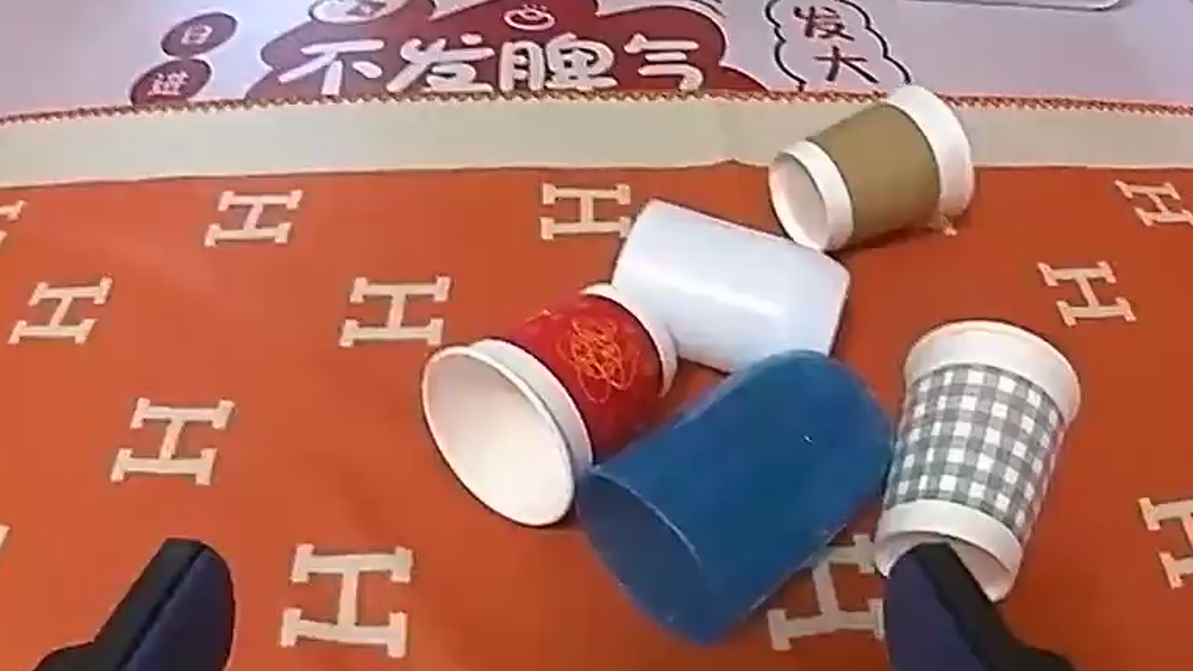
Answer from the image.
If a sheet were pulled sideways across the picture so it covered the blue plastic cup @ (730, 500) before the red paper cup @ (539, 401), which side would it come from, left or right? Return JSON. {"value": "right"}
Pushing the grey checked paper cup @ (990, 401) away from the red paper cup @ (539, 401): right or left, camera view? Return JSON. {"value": "right"}
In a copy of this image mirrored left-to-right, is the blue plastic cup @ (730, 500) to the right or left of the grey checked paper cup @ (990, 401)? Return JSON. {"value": "right"}
